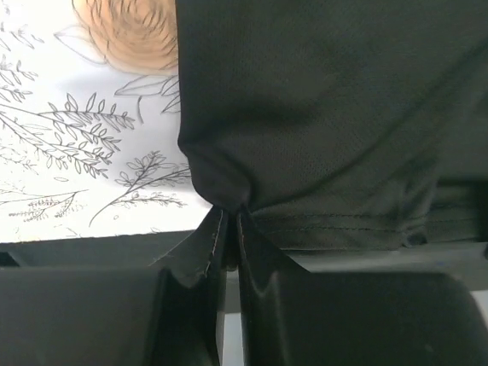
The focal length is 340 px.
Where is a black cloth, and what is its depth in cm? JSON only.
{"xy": [331, 77], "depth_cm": 11.2}
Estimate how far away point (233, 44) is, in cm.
10.4
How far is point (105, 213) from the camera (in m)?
0.163
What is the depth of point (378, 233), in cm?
15.7
